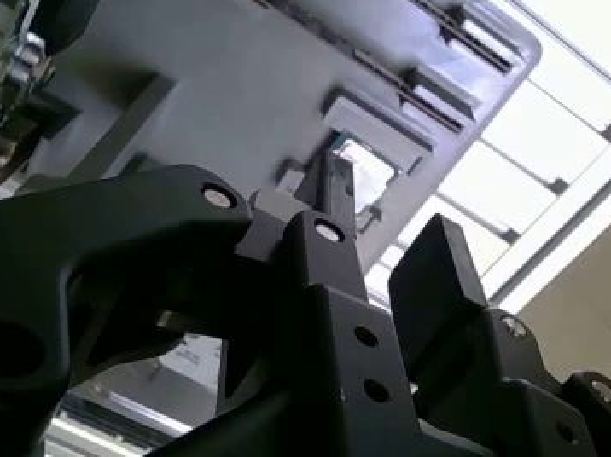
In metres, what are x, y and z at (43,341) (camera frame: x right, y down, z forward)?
(-0.026, 0.011, 0.069)

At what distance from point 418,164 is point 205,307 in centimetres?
25.0

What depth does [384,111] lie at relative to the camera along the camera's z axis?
340 millimetres

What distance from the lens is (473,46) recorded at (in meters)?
0.317

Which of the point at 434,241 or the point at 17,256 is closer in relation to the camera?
the point at 17,256

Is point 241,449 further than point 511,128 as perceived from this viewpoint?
No

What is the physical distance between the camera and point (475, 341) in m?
0.116

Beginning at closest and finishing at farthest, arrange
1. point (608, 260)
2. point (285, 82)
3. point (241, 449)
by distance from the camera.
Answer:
point (241, 449) < point (285, 82) < point (608, 260)

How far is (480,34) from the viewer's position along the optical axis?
1.032 feet

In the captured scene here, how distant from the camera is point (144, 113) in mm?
303

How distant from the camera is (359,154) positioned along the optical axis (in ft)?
1.120

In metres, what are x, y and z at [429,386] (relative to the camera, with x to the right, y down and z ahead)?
(0.023, 0.029, 0.121)

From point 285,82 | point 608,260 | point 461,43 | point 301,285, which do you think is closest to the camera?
point 301,285

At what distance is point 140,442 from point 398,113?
0.194 meters

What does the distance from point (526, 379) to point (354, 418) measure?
1.72 inches

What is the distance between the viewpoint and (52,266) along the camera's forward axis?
79 millimetres

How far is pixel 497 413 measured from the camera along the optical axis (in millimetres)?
96

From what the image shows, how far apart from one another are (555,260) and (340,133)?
15.0 centimetres

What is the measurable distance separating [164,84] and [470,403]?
0.877ft

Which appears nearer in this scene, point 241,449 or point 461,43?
point 241,449

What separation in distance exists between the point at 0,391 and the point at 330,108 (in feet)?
0.932

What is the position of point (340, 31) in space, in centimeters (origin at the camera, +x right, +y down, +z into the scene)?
(1.7, -9.3, 32.1)

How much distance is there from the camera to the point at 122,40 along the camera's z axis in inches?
13.06
